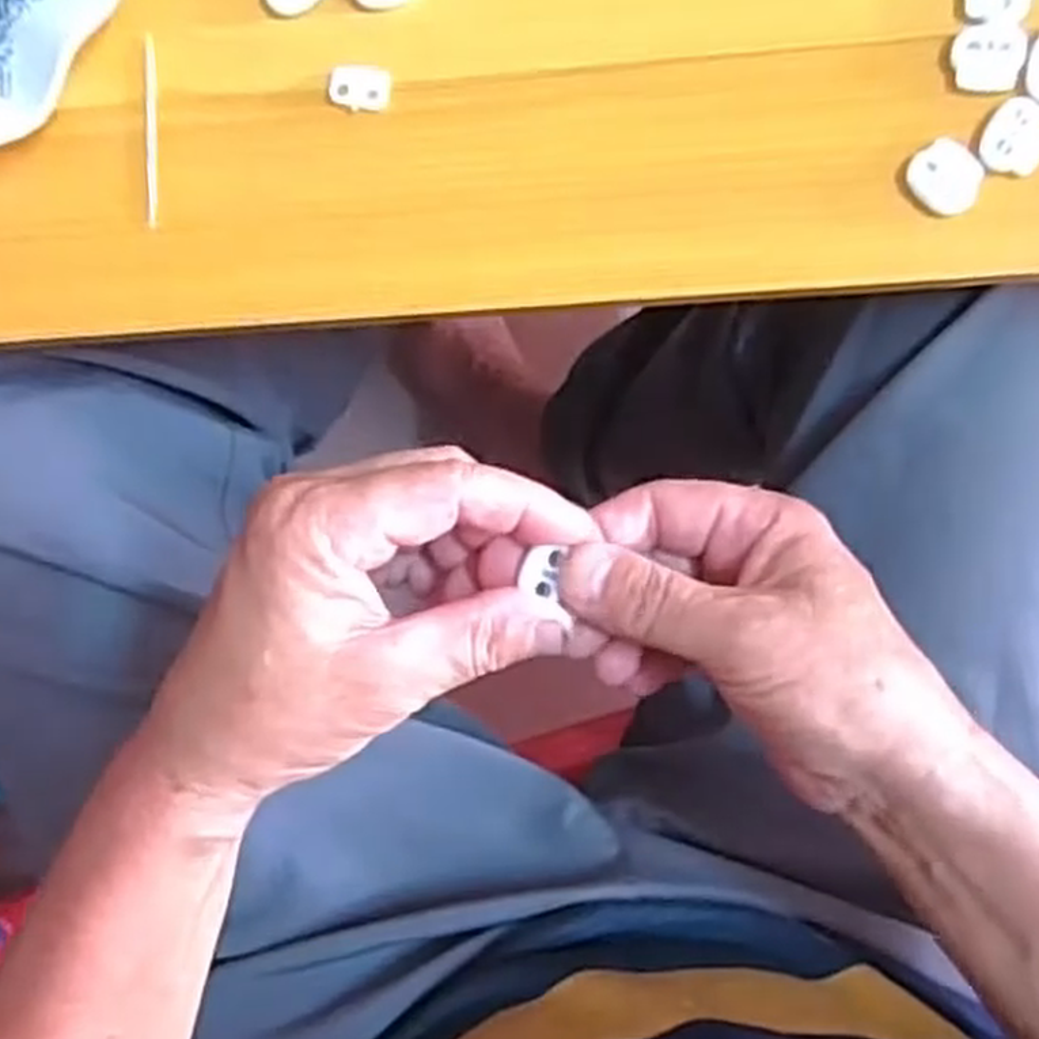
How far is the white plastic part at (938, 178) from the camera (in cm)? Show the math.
Endpoints: (902, 177), (985, 177)
True size ≈ 2.7 cm
Apparent size = 985 - 902 = 83 px
Focal length ≈ 1080 px
Distance from the camera = focal length · true size / apparent size = 1080 · 2.7 / 83 = 35.1 cm
